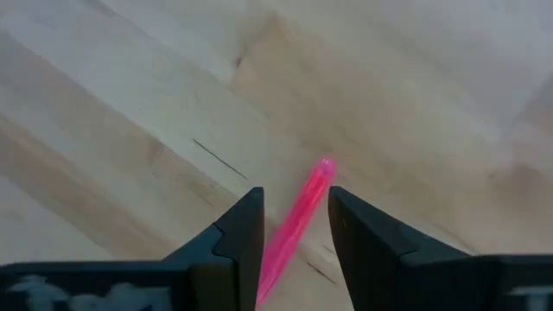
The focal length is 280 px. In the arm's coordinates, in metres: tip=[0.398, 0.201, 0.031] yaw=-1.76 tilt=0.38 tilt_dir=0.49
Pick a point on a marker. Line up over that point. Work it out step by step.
Marker: pixel (298, 219)
Spot straight below the gripper: (312, 184)
Error right in the picture ≈ -0.007 m
Error up in the picture ≈ -0.019 m
Picture right, in the arm's axes = (cos(yaw), sin(yaw)) = (cos(-1.76), sin(-1.76)) = (-0.188, -0.982)
Picture up, in the arm's axes = (-sin(yaw), cos(yaw)) = (0.982, -0.188)
Move = error right · picture right + error up · picture up = -0.007 · (-0.188, -0.982) + (-0.019) · (0.982, -0.188) = (-0.017, 0.010) m
New position = tip + move = (0.398, 0.201) + (-0.017, 0.010) = (0.381, 0.211) m
Length of the move = √((-0.017)² + 0.010²) = 0.01972 m
Lined up before moving (within 0.02 m)? 0.01972 < 0.02, so yes
